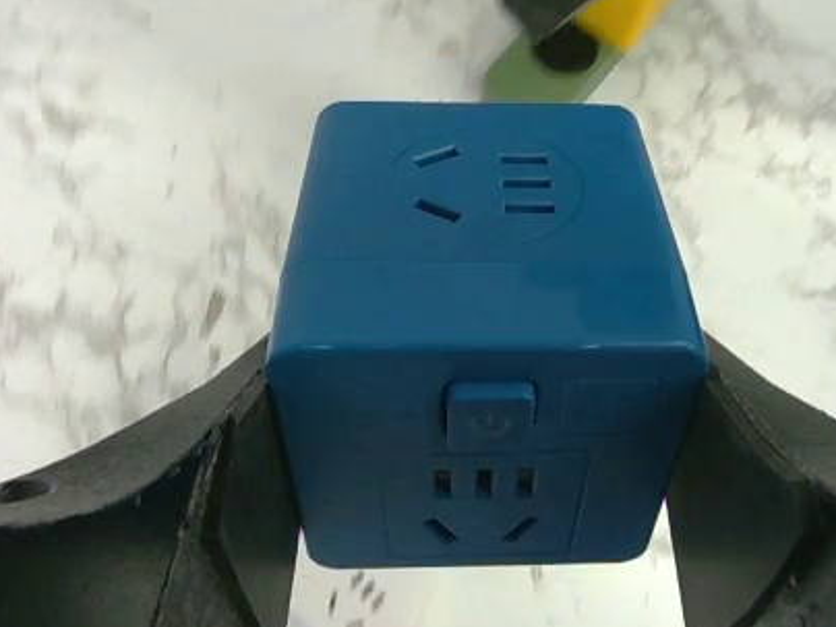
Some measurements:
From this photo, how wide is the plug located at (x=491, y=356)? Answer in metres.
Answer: 0.057 metres
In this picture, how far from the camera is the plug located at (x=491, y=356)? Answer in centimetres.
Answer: 10.5 centimetres
